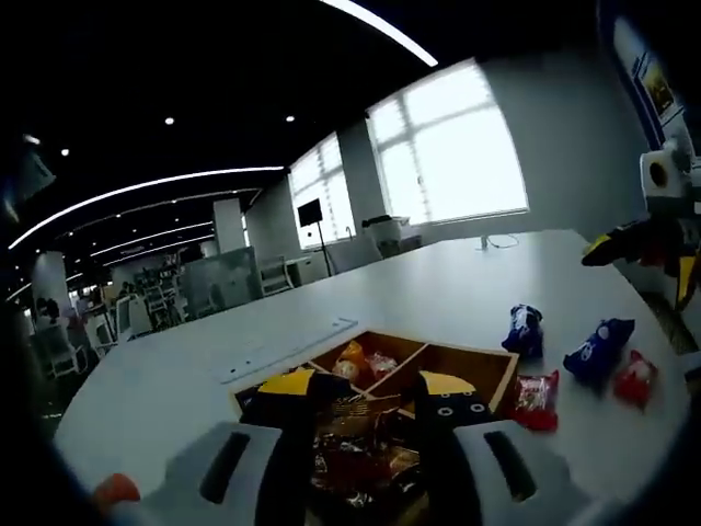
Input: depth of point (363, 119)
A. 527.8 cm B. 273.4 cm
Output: B
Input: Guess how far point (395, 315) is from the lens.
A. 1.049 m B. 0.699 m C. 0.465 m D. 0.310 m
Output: C
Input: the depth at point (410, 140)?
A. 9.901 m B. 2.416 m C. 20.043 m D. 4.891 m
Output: B
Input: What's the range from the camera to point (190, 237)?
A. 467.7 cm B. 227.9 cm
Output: A
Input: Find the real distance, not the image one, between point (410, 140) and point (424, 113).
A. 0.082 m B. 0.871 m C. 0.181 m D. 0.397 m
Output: D
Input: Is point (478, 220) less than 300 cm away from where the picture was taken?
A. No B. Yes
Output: B
